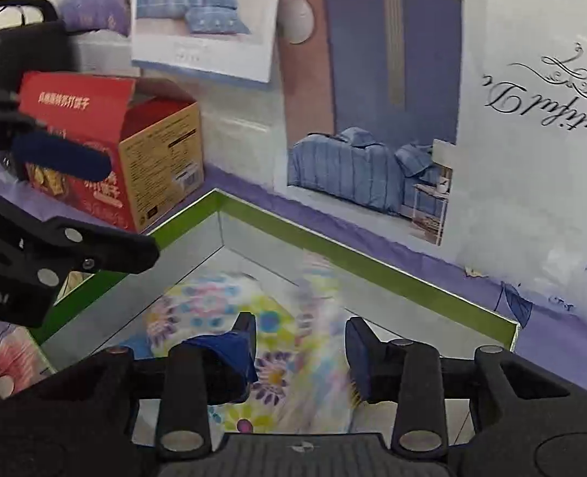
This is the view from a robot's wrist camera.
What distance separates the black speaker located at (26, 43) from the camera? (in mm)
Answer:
~412 millimetres
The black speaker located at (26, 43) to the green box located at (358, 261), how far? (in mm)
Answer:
~506 millimetres
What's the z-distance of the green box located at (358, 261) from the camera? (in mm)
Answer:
~302 millimetres
